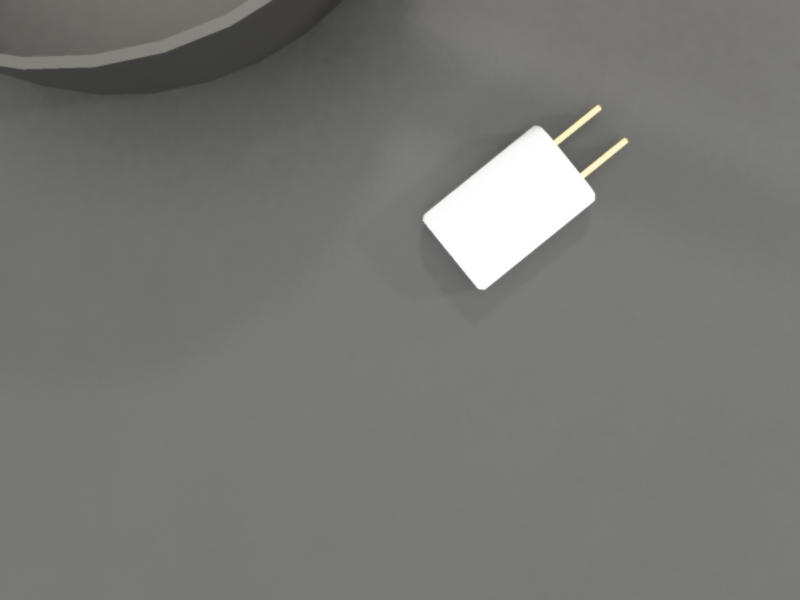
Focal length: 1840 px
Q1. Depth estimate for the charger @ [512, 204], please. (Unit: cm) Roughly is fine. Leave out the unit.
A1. 55

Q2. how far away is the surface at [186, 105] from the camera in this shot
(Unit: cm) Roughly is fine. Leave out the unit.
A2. 56

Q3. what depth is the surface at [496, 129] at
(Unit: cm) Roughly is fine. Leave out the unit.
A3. 56

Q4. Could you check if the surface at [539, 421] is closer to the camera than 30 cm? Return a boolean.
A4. False

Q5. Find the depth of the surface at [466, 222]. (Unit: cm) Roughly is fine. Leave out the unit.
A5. 55

